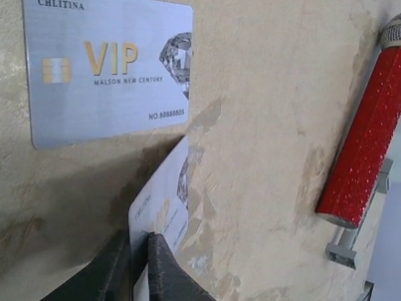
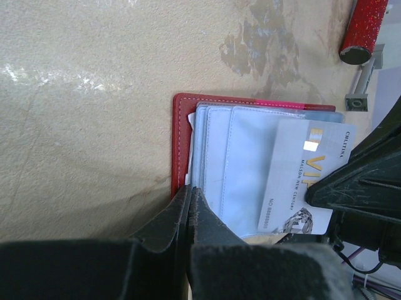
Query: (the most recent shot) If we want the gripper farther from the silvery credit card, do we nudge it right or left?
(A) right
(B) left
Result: (B)
